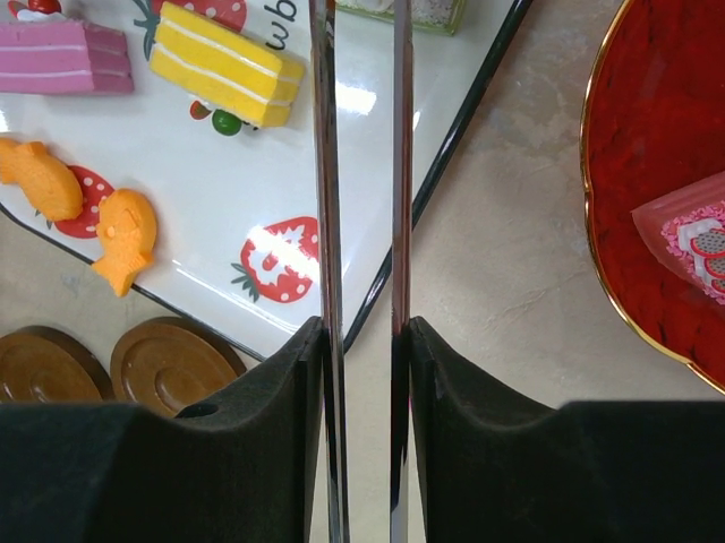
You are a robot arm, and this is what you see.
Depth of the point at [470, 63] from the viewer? 20 centimetres
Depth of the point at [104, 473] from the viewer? 3 centimetres
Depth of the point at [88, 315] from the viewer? 32 centimetres
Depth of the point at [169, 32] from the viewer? 20 centimetres
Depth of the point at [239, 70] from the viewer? 20 centimetres
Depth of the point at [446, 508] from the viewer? 7 centimetres
